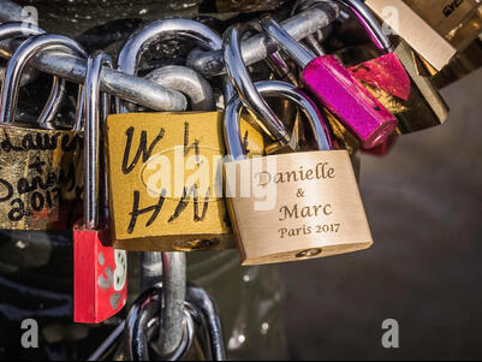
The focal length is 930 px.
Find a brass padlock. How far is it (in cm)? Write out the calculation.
Position in the image: (170, 160)
Opposite edges: (170, 21), (170, 249)
Size in pixels = 249 - 21 = 228 px
Real size ≈ 6.7 cm
Depth = focal length × real size / size in pixels = 930 × 6.7 / 228 = 27.3 cm
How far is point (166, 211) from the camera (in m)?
0.27
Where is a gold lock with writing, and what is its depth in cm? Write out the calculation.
Position in the image: (28, 160)
Opposite edges: (23, 227), (35, 37)
Size in pixels = √((35 - 23)² + (227 - 37)²) = 190 px
Real size ≈ 5.8 cm
Depth = focal length × real size / size in pixels = 930 × 5.8 / 190 = 28.4 cm
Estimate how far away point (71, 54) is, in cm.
28.5
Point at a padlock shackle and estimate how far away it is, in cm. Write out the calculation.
Position in the image: (93, 138)
Opposite edges: (90, 229), (95, 52)
Size in pixels = √((95 - 90)² + (229 - 52)²) = 177 px
Real size ≈ 5.3 cm
Depth = focal length × real size / size in pixels = 930 × 5.3 / 177 = 27.8 cm
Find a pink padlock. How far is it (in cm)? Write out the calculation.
Position in the image: (337, 89)
Opposite edges: (262, 18), (386, 137)
Size in pixels = √((386 - 262)² + (137 - 18)²) = 172 px
Real size ≈ 5.2 cm
Depth = focal length × real size / size in pixels = 930 × 5.2 / 172 = 28.1 cm
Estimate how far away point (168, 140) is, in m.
0.27
